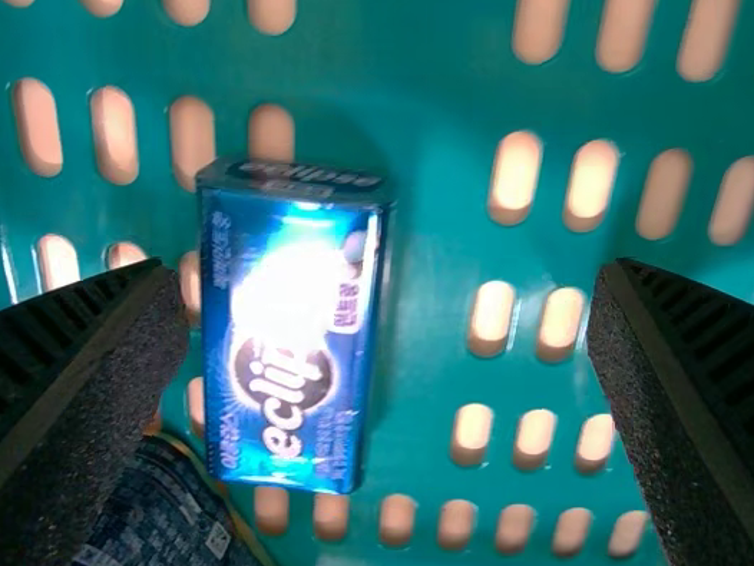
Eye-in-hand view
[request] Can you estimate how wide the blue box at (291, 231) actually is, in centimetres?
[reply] I'd estimate 3.6 centimetres.
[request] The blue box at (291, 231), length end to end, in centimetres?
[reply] About 7.6 centimetres.
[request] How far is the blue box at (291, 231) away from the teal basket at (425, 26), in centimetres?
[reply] ~5.2 centimetres
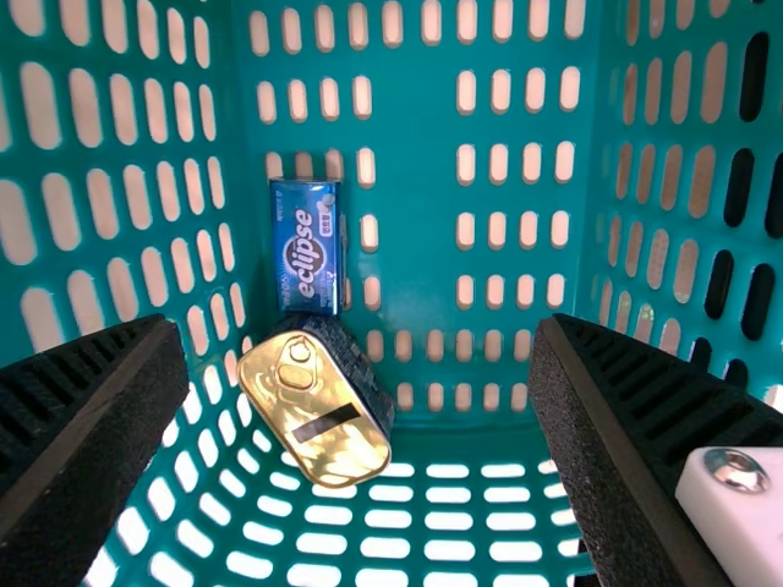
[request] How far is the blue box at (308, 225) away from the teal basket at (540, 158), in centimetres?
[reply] ~13.2 centimetres
